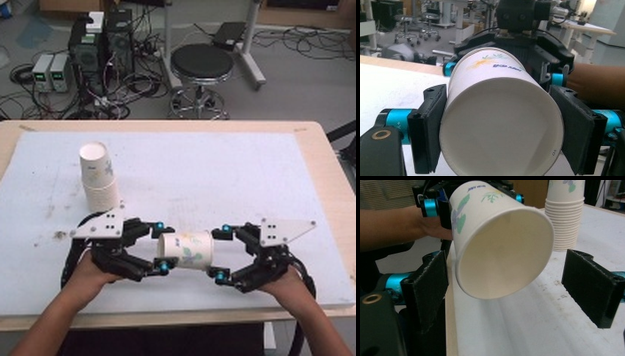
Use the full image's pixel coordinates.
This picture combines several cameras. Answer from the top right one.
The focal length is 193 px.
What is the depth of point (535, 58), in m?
0.198
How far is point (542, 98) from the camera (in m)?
0.077
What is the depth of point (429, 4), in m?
4.640
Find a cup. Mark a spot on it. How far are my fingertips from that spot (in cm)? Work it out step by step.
Where the fingertips would meet: pixel (496, 110), depth ~ 11.4 cm
Cup: pixel (501, 137), depth ~ 7.9 cm
Forward = object depth - fingertip depth = 7.9 - 11.4 = -3.5 cm
Right of the fingertips ~ -0.1 cm
Down from the fingertips ~ 0.9 cm
Straight-line distance = sqrt(forward**2 + right**2 + down**2) = sqrt((-3.5)**2 + (-0.1)**2 + 0.9**2) = 3.6 cm
